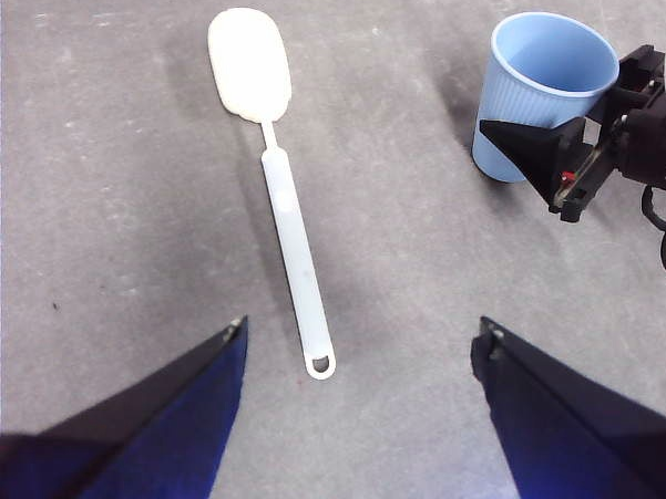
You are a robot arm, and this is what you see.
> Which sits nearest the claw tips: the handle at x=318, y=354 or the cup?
handle
